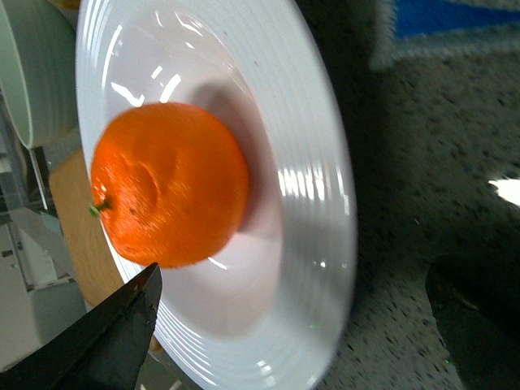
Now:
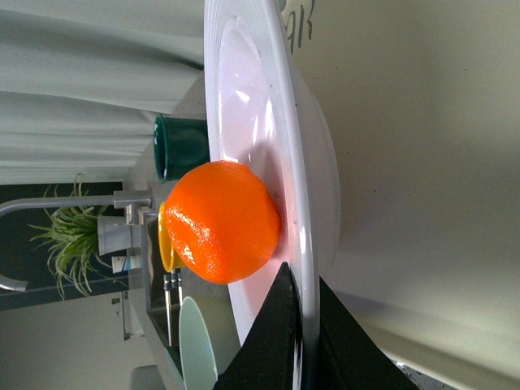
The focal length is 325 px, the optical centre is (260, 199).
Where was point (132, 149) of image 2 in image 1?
out of view
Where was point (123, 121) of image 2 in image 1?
out of view
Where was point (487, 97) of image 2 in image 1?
out of view
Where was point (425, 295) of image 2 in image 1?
out of view
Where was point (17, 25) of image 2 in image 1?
out of view
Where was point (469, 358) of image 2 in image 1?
out of view
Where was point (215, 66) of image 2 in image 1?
out of view
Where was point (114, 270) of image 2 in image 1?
out of view
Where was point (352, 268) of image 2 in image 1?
out of view
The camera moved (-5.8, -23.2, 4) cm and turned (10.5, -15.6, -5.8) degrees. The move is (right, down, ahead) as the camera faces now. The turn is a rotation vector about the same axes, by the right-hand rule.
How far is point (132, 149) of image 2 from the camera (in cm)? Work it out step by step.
Match in image 1: out of view, so can't triangulate
Depth by eye ≈ 89.2 cm
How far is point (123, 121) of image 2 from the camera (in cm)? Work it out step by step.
Match in image 1: out of view, so can't triangulate
Depth by eye ≈ 61.4 cm
